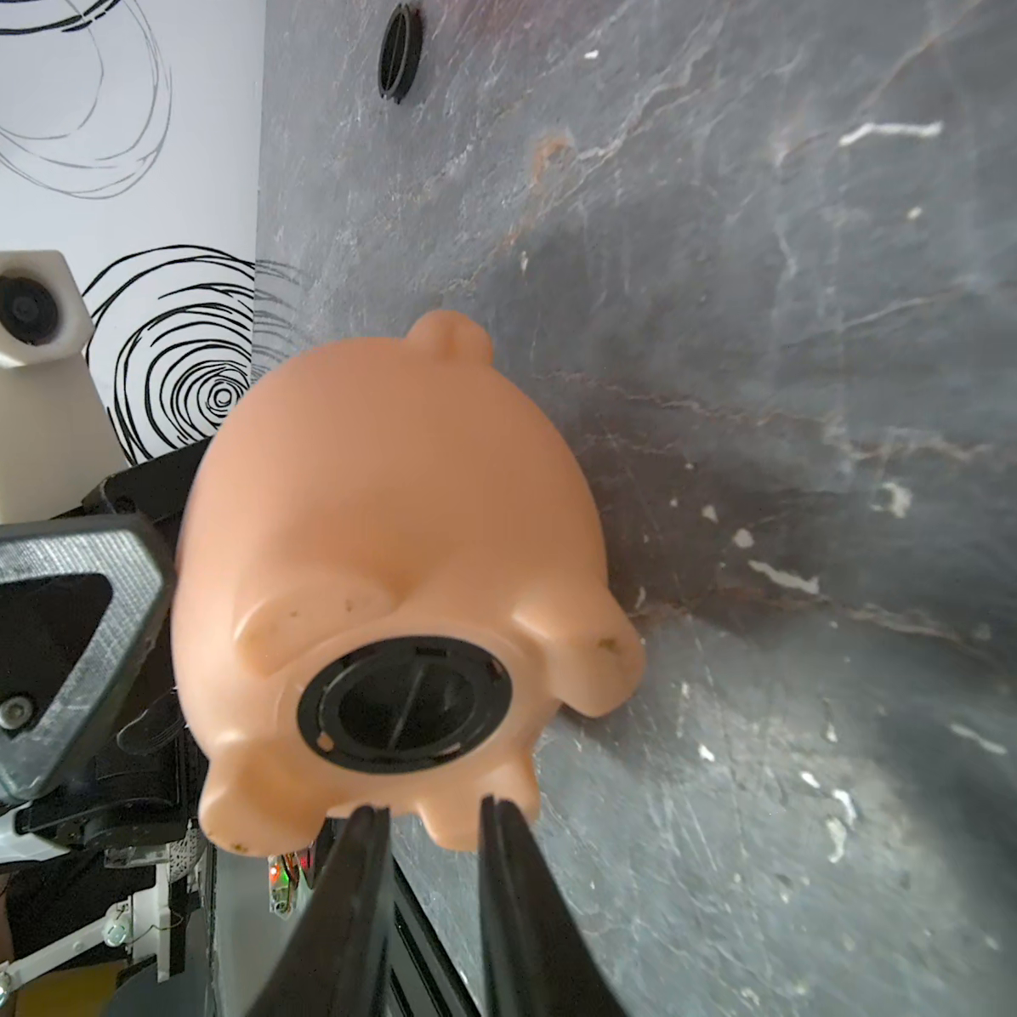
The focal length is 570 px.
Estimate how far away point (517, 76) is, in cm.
19.0
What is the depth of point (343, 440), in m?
0.104
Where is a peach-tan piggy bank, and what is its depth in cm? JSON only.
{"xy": [394, 610], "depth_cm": 9.6}
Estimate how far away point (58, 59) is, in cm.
54.1
